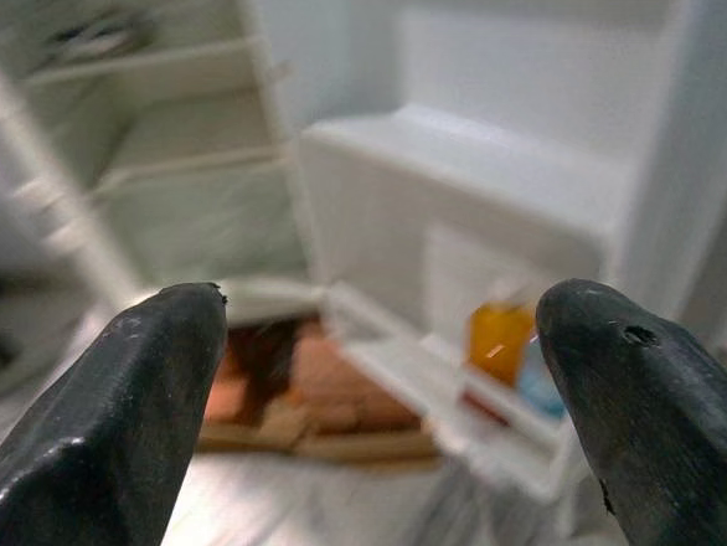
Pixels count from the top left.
### Work out how far the orange bottle at column 503, row 338 is from the camera's viewpoint. In millimeters, please. Leave out the unit.
487

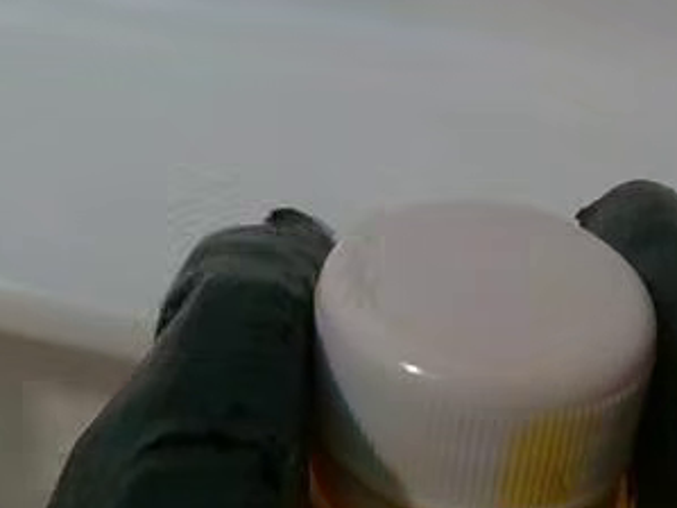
### Work out how far the white cap at column 481, row 348 is from the camera's viewpoint. In millimeters, please. Leave out the unit.
68

